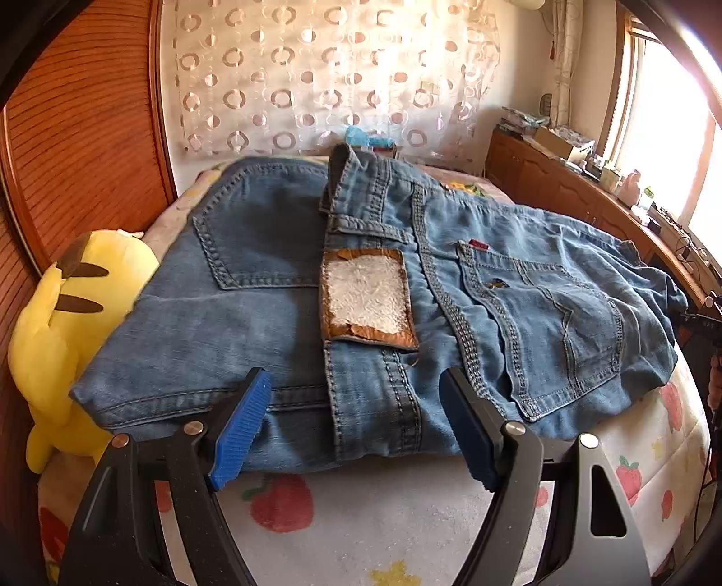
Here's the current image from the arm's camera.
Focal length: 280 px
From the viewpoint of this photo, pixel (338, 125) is 1.54 metres away.
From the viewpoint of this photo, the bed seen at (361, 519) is 0.10 metres away.
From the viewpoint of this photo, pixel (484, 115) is 1.51 metres away.
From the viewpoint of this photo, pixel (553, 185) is 1.20 metres away.
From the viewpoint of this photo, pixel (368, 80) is 1.33 metres away.
